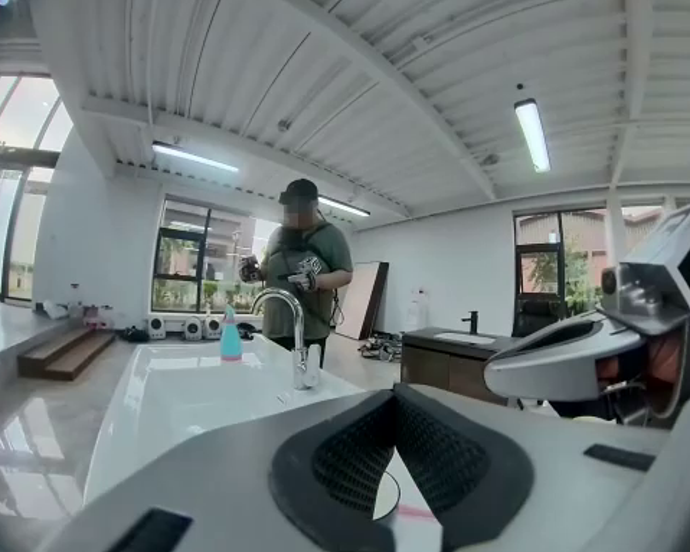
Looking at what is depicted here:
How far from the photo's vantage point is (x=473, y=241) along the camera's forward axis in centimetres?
341.1

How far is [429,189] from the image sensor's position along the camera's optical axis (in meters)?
3.35

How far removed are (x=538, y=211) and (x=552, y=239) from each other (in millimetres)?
541

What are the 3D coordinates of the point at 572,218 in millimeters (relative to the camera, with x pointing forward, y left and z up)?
(2199, -3459, 970)

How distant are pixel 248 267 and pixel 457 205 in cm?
358.9

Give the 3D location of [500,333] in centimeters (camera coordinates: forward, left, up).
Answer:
(292.8, -253.6, -96.2)

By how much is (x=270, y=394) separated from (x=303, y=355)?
174 mm

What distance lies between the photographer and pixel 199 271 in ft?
13.21

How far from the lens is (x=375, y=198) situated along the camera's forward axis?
3.80 metres

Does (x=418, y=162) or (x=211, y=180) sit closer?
(x=418, y=162)

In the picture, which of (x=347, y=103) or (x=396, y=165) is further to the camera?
(x=396, y=165)

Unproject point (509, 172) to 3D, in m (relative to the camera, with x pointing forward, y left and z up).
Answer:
(2.333, -2.218, 1.507)

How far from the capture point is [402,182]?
129.39 inches

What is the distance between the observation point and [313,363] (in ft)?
1.62

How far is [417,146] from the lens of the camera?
2.34m

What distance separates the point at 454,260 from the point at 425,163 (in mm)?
1866

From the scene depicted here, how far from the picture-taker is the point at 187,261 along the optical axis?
390.1 centimetres

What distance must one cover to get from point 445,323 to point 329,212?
3500 mm

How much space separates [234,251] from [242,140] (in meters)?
2.48

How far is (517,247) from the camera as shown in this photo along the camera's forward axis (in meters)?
2.87

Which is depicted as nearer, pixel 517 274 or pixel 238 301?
pixel 517 274

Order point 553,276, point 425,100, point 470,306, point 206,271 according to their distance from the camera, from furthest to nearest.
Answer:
point 206,271 → point 470,306 → point 553,276 → point 425,100

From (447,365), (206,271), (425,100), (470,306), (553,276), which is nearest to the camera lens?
(447,365)
